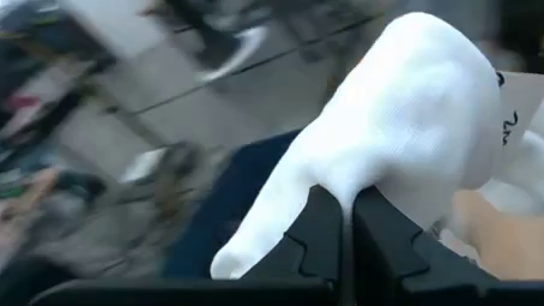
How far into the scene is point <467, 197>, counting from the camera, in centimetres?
54.8 centimetres.
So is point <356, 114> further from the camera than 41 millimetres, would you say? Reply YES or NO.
YES.
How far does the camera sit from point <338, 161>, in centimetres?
9.7 centimetres.
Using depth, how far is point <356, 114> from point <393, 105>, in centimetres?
1.0 centimetres.
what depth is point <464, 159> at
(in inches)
4.1 inches.
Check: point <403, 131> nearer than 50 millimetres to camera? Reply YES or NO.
NO.
